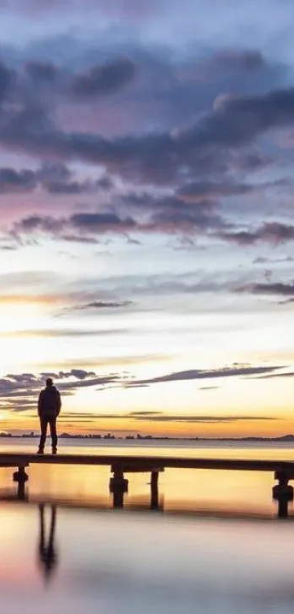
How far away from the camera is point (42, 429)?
96.7ft

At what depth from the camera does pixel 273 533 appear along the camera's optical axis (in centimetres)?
2135

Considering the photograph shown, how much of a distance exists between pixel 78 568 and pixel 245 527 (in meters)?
7.33

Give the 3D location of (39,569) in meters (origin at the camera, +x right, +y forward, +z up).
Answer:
(-1.71, 15.70, -4.16)

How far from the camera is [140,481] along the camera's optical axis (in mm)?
41380

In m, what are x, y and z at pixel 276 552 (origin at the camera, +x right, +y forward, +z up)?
(2.39, 18.23, -4.53)

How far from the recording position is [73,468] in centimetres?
6066

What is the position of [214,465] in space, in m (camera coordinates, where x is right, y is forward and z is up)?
(1.85, 27.21, -4.37)

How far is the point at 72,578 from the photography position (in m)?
14.7

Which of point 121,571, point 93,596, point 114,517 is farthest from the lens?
point 114,517

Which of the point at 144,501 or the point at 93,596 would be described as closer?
the point at 93,596

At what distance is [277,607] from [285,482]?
16591mm

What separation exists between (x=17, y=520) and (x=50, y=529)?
2189 millimetres

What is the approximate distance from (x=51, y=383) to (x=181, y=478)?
1972 centimetres

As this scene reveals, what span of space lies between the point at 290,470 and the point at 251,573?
488 inches

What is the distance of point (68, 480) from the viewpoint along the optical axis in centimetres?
4315

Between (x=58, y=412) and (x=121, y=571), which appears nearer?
(x=121, y=571)

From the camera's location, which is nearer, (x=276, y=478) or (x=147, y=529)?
(x=147, y=529)

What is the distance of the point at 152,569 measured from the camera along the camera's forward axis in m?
16.0

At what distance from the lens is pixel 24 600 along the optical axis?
497 inches

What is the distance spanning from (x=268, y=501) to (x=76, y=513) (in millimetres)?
8440

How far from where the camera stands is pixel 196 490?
3627 cm

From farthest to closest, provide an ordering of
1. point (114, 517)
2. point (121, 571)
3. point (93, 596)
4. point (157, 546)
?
point (114, 517), point (157, 546), point (121, 571), point (93, 596)
